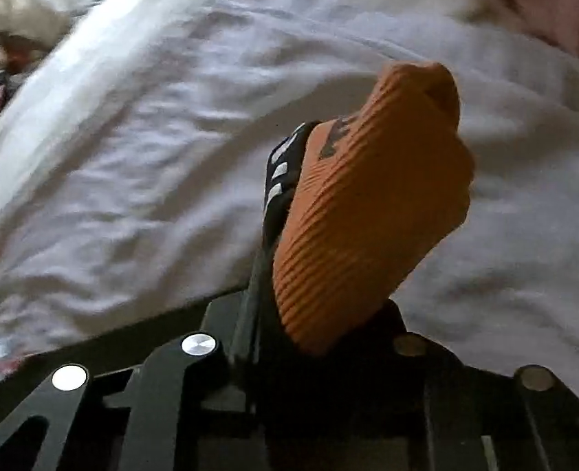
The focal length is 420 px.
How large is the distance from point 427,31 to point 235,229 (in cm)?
16.2

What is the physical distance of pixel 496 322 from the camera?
0.464 feet

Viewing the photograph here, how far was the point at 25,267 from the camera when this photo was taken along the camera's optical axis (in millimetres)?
408

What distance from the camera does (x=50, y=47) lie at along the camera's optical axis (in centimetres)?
197.0

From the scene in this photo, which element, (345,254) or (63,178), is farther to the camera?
(63,178)

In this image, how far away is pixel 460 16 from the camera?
22.0 centimetres

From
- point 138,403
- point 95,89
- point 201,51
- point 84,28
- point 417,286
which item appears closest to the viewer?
point 138,403

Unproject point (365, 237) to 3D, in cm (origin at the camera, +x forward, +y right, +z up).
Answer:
(7.6, 1.4, -0.1)

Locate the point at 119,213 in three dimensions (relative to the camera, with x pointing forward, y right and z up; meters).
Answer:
(0.338, -0.143, 0.015)

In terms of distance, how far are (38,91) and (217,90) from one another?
1036mm

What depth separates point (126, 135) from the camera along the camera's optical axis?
411 millimetres

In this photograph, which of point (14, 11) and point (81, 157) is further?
point (14, 11)

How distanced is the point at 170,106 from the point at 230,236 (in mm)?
207

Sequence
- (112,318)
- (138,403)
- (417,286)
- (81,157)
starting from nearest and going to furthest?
(138,403) → (417,286) → (112,318) → (81,157)

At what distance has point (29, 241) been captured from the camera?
0.440 metres

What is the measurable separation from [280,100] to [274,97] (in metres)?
0.011

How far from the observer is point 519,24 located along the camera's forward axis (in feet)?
0.562

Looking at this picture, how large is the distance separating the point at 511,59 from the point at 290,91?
140 millimetres

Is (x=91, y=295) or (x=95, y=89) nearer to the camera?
(x=91, y=295)

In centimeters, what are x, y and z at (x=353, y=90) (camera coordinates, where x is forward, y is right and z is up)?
(22.4, 3.6, 8.0)

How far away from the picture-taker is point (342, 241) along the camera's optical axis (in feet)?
0.252

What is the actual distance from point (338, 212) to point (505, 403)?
0.051 metres

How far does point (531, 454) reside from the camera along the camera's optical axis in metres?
0.058
